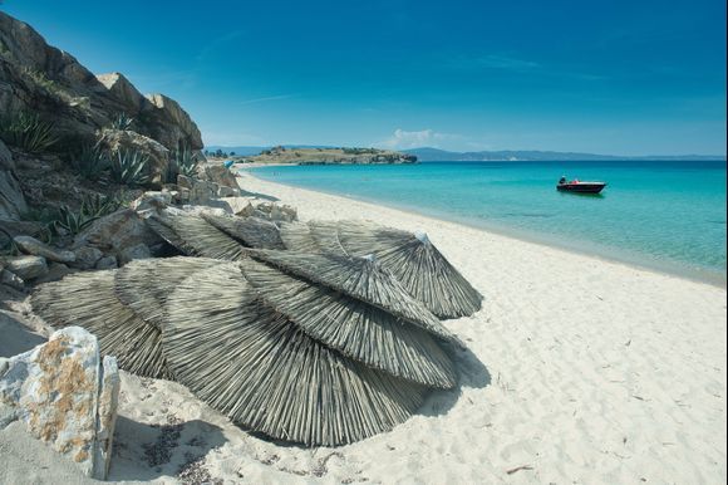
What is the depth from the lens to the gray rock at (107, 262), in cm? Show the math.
Edge pixels: (95, 265), (117, 262)
Actual size across the view ≈ 26.7 cm
Size in the image = √((117 − 95)² + (265 − 262)²) = 22 px
Focal length ≈ 410 px
Depth = focal length × actual size / size in the image = 410 × 26.7 / 22 = 497.6 cm
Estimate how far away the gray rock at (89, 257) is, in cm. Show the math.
Edge pixels: (73, 253), (103, 253)
Actual size across the view ≈ 35.5 cm
Size in the image = 103 − 73 = 30 px
Depth = focal length × actual size / size in the image = 410 × 35.5 / 30 = 485.2 cm
